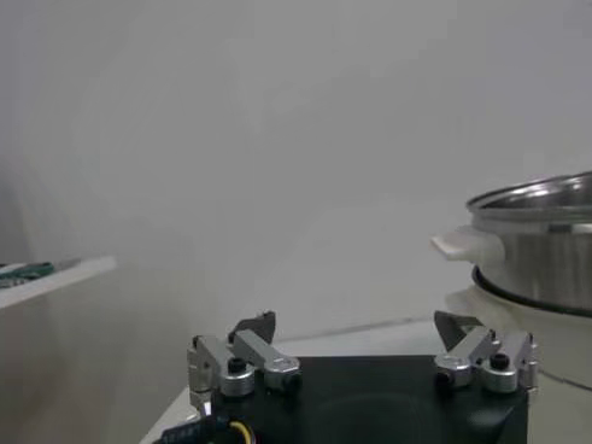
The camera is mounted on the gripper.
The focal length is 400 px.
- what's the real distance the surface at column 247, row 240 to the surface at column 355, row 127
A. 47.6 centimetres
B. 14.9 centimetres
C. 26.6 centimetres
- C. 26.6 centimetres
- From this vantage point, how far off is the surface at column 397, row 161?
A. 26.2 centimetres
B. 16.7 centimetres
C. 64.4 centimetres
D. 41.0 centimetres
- C. 64.4 centimetres
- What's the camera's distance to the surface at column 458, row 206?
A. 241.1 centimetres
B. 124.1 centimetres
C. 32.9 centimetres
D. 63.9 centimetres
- D. 63.9 centimetres
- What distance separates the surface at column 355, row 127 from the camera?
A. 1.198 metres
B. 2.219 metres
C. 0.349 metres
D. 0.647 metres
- D. 0.647 metres
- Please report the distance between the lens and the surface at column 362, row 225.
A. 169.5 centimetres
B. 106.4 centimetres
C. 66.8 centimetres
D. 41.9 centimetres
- C. 66.8 centimetres
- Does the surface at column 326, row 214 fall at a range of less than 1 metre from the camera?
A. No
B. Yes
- B. Yes
